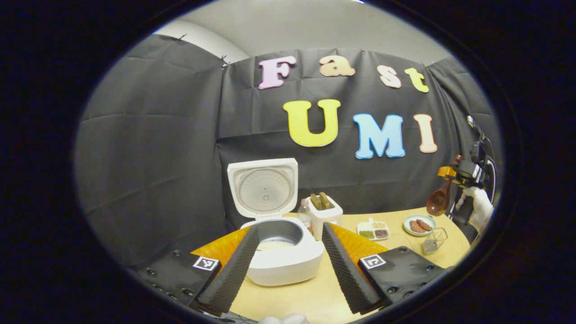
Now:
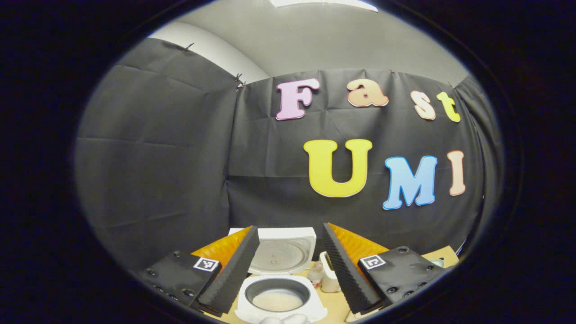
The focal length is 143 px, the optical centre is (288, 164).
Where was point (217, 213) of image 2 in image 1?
[210, 174]
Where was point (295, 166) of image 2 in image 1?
[277, 123]
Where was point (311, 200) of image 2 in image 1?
[292, 151]
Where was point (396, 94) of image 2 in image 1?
[363, 67]
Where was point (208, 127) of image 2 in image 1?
[199, 99]
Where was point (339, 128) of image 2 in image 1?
[312, 92]
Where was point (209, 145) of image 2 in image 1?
[201, 114]
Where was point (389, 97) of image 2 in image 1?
[356, 69]
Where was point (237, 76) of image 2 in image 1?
[222, 58]
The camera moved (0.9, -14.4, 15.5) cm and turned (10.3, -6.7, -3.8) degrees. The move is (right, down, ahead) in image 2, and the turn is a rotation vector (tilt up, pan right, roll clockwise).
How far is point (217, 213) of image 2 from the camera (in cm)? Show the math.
Same point in image 1: (210, 174)
Lens distortion: too large to triangulate
Depth by eye: about 80.2 cm
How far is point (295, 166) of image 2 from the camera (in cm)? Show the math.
Same point in image 1: (277, 123)
Lens distortion: too large to triangulate
Depth by eye: about 80.0 cm
